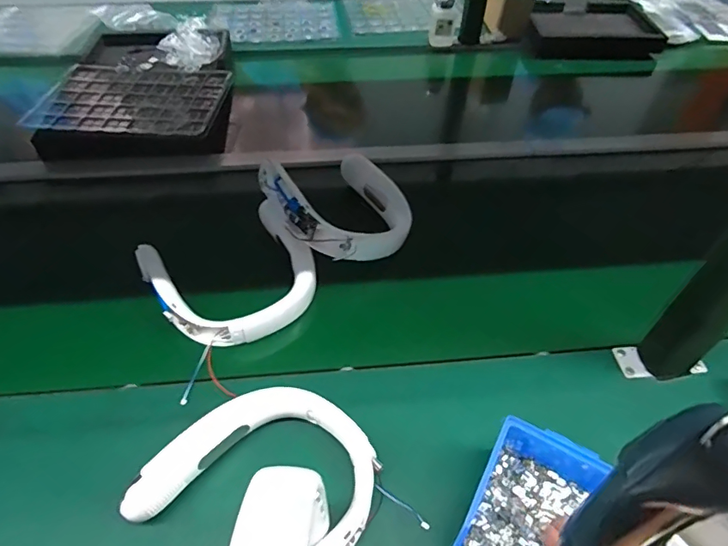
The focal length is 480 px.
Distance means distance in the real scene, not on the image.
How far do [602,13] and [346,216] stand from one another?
1114mm

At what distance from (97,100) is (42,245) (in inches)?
42.54

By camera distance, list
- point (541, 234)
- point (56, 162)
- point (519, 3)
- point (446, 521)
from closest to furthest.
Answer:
1. point (446, 521)
2. point (56, 162)
3. point (519, 3)
4. point (541, 234)

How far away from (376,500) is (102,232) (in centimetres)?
165.0

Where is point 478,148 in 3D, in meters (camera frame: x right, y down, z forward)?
(0.225, -0.244, 0.951)

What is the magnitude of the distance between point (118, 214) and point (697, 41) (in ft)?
6.028

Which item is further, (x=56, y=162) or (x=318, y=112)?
(x=318, y=112)

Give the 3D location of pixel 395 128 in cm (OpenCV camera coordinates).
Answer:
(12.0, -55.9, 186.1)

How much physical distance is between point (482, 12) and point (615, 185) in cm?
54.4

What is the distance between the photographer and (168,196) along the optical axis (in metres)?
1.701

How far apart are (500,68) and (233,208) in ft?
3.403

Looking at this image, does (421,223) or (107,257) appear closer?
(421,223)

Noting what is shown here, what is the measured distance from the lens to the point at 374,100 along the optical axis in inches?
72.55

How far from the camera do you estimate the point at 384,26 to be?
1263 mm

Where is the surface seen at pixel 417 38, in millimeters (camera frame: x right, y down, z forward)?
(137, -600, 1233)

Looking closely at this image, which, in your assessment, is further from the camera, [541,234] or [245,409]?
[541,234]

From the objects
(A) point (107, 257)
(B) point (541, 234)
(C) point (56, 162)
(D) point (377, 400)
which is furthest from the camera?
(A) point (107, 257)

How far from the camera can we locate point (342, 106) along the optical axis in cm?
187.2

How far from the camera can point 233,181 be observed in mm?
1752

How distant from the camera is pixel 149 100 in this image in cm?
88.9

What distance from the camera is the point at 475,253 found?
4.632 ft

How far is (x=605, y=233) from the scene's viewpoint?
1.261 meters

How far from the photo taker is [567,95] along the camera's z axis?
1.723 m
